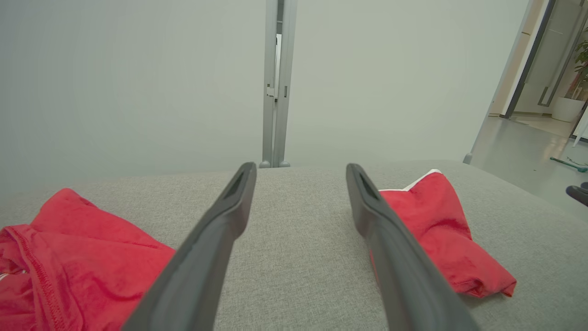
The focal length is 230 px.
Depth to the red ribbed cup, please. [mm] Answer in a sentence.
This image doesn't seem to have a red ribbed cup in it.

